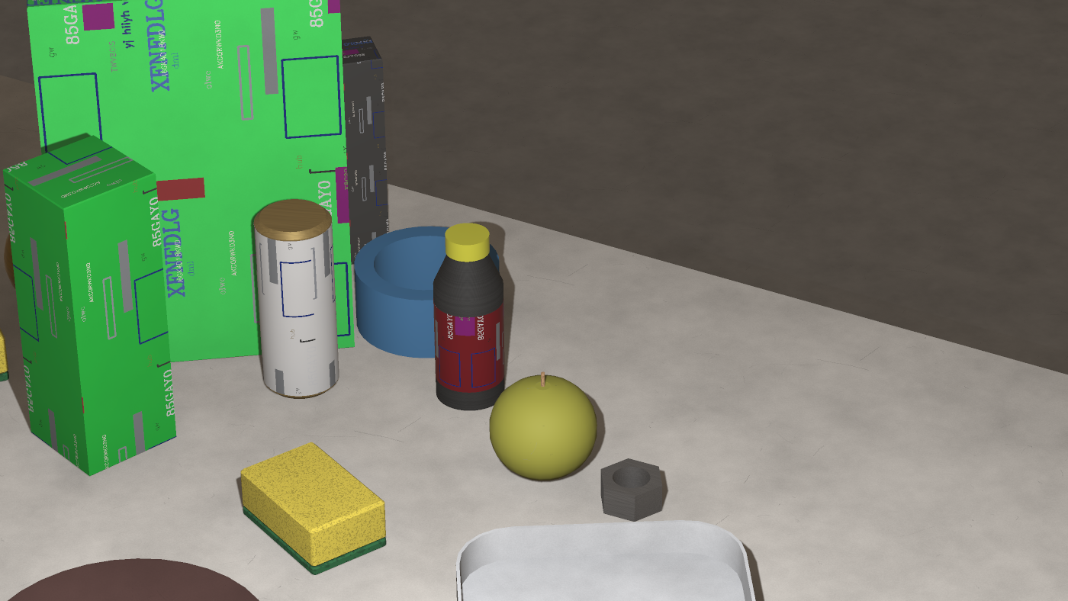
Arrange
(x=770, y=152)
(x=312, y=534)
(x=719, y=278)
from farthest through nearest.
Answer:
(x=770, y=152), (x=719, y=278), (x=312, y=534)

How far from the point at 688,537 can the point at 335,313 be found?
31.6 cm

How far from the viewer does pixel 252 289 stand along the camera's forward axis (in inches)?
86.45

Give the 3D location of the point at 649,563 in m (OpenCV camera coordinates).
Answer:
(0.074, 0.168, 2.004)

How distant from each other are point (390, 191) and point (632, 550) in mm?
512

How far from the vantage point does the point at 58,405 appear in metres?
2.094

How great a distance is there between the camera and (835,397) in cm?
217.3

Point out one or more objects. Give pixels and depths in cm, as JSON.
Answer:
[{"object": "bottle", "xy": [468, 322], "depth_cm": 212.5}, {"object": "can", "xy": [297, 298], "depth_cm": 212.9}]

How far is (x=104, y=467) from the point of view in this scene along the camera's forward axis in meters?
2.102

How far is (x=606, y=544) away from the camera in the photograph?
6.586 ft

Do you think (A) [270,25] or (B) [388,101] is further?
(B) [388,101]

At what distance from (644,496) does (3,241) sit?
59.7cm

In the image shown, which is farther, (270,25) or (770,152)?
(770,152)

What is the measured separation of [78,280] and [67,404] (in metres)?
0.105

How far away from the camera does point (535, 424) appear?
2.049 m

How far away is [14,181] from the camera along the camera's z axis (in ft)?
6.651

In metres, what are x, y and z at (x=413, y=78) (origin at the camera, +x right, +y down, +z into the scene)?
(-0.163, -0.302, 4.260)

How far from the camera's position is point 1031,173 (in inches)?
158.32
